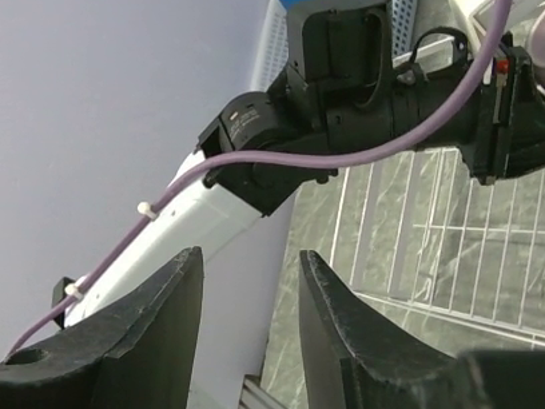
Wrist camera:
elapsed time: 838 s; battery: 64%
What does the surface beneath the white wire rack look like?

It is a greyish-green surface with a mottled look.

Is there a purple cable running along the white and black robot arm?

Yes, there is.

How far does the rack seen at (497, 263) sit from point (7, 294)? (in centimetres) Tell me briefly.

Somewhere around 68.8 centimetres.

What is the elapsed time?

838 s

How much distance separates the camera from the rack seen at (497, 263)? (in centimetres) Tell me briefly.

Estimated at 53.9 centimetres.

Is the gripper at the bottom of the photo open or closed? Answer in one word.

Open

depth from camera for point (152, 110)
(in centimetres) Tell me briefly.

Around 88.8 centimetres.

